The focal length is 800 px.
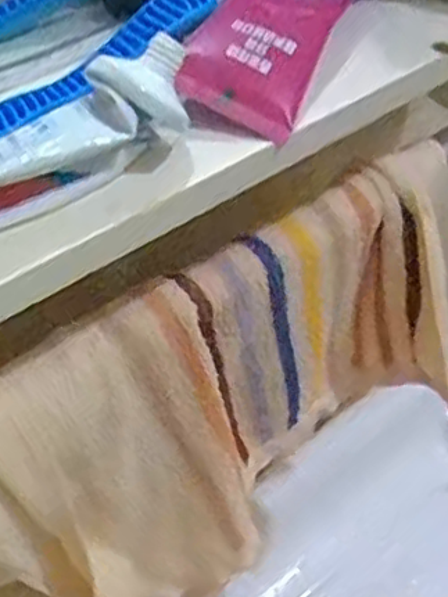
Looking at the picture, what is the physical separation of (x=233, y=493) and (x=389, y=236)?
14.9 cm

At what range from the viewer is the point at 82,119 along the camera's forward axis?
0.869ft

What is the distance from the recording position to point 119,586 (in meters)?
0.394

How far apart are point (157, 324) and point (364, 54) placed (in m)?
0.133

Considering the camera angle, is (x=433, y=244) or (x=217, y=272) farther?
(x=433, y=244)

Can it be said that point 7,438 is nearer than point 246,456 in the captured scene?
Yes

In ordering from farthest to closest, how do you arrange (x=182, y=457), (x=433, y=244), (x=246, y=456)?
(x=246, y=456) > (x=433, y=244) > (x=182, y=457)

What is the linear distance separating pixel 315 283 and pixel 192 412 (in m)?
0.085

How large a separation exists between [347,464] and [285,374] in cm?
31.8

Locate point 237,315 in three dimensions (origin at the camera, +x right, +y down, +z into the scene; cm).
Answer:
(0.6, 0.8, 35.2)

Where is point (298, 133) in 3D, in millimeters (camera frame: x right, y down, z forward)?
(27, -59, 294)

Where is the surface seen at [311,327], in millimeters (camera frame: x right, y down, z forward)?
(43, 15, 395)

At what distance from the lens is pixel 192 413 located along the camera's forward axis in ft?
1.142

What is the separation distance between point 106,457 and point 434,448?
432mm

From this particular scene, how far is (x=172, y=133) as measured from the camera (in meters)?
0.270

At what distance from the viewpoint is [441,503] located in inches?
26.78

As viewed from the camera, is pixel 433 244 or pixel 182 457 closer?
pixel 182 457

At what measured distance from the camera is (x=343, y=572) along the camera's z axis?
67.5cm

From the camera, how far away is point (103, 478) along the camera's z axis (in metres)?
0.339

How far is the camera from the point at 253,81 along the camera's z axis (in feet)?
0.971

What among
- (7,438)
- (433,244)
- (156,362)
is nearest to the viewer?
(7,438)

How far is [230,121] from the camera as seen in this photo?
11.47 inches

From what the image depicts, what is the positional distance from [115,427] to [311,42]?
169 millimetres
